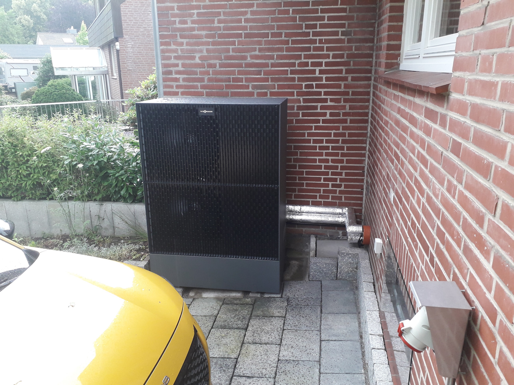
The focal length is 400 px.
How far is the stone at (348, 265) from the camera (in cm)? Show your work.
Edges: (348, 247), (345, 279)
Actual span ≈ 29.1 cm
Apparent span = √((348 - 345)² + (279 - 247)²) = 32 px
Depth = focal length × actual span / apparent span = 400 × 29.1 / 32 = 363.8 cm
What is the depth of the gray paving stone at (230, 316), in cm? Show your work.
Edges: (213, 327), (252, 305)
Actual span ≈ 36.0 cm
Apparent span = √((252 - 213)² + (327 - 305)²) = 45 px
Depth = focal length × actual span / apparent span = 400 × 36.0 / 45 = 320.0 cm
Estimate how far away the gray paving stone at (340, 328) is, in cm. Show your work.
Edges: (321, 327), (358, 327)
Actual span ≈ 27.6 cm
Apparent span = 358 - 321 = 37 px
Depth = focal length × actual span / apparent span = 400 × 27.6 / 37 = 298.4 cm
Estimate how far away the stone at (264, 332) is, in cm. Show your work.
Edges: (246, 331), (282, 330)
Actual span ≈ 26.8 cm
Apparent span = √((282 - 246)² + (331 - 330)²) = 36 px
Depth = focal length × actual span / apparent span = 400 × 26.8 / 36 = 297.8 cm
